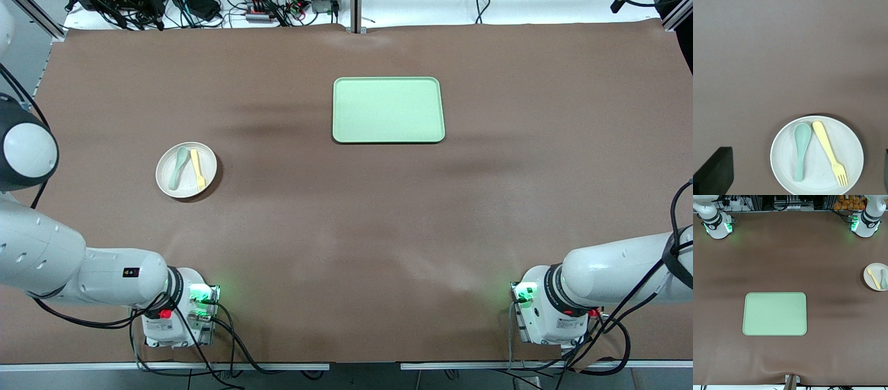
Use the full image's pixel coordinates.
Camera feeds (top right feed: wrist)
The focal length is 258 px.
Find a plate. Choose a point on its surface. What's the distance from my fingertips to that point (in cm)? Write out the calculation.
Where the fingertips would meet: at (809, 163), depth ≈ 16.4 cm
Plate: at (850, 150), depth ≈ 56.2 cm
Forward = object depth − fingertip depth = 56.2 − 16.4 = 39.8 cm
Right of the fingertips ≈ 6.5 cm
Down from the fingertips ≈ 12.1 cm
Straight-line distance = √(forward² + right² + down²) = √(39.8² + 6.5² + 12.1²) = 42.1 cm
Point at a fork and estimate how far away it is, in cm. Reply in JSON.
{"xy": [829, 152], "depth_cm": 55.8}
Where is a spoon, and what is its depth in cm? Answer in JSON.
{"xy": [800, 146], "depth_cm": 55.3}
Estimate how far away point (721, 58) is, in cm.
53.8
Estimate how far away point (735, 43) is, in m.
0.532
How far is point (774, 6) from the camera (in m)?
0.517
